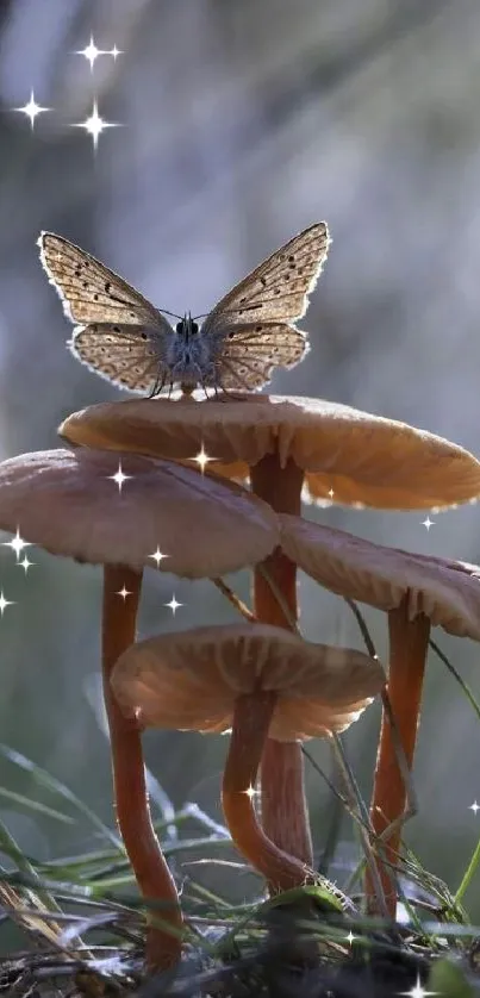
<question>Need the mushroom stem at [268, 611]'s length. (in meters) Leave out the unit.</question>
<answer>0.039</answer>
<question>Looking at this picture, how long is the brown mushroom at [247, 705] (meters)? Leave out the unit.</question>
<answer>0.026</answer>
